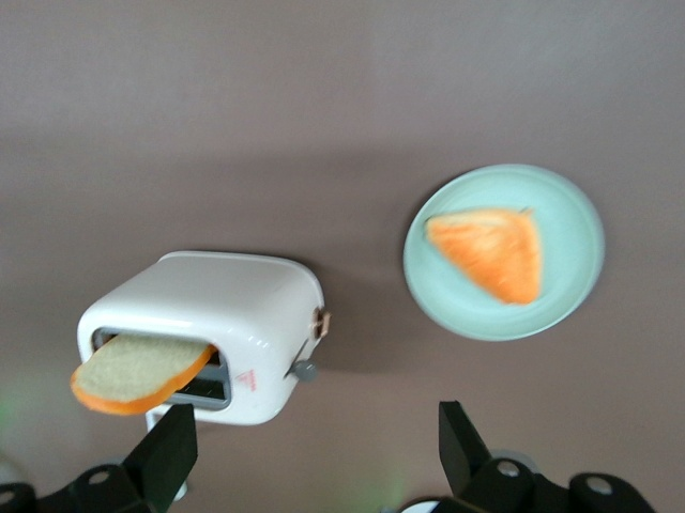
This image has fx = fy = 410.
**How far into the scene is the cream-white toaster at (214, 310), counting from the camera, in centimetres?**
39.7 centimetres

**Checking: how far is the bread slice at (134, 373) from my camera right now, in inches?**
14.7 inches

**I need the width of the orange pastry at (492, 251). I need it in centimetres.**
10.2 centimetres

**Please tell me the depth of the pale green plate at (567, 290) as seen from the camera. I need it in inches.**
17.7 inches

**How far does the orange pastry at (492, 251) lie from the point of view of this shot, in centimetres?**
41.9 centimetres

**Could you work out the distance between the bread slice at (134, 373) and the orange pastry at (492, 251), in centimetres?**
36.3 centimetres

